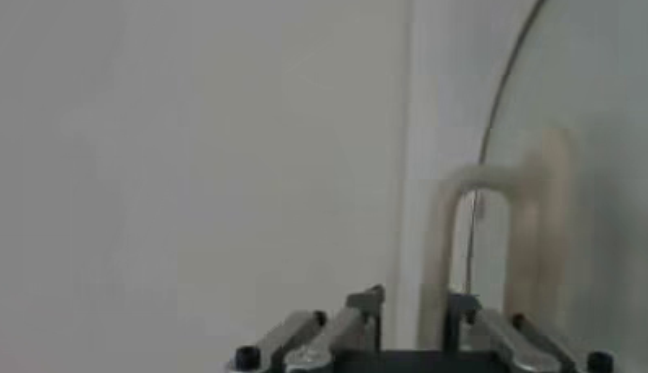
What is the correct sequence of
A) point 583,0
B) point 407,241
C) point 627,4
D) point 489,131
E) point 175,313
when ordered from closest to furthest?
point 627,4, point 583,0, point 489,131, point 407,241, point 175,313

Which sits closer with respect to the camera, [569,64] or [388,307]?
[569,64]

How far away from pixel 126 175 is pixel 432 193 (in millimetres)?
314

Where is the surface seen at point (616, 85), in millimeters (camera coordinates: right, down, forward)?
(118, -41, 203)

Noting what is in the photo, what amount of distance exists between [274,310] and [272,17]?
0.308 meters

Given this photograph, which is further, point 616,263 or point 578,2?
point 578,2

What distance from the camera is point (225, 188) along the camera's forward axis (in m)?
0.573

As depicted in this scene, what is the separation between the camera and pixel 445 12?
16.91 inches

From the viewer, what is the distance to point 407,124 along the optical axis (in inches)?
21.80

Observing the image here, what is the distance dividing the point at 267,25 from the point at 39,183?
0.278m

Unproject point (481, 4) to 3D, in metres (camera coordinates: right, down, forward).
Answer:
(0.106, -0.123, 0.348)

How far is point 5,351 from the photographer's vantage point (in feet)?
1.909

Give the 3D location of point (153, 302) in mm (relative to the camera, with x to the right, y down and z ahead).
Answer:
(-173, 119, 581)

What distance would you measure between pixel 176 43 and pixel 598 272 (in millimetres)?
465

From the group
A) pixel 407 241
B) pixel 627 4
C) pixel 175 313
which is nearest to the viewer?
pixel 627 4

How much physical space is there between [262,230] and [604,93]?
417 millimetres

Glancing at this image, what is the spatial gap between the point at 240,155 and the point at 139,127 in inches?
4.09

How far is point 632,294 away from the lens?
19.2cm

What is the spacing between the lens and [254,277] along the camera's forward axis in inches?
22.87

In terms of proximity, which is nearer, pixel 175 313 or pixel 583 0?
pixel 583 0

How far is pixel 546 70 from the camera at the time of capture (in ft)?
0.851

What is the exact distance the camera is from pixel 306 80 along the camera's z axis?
0.566 meters

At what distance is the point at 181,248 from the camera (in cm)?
57.7
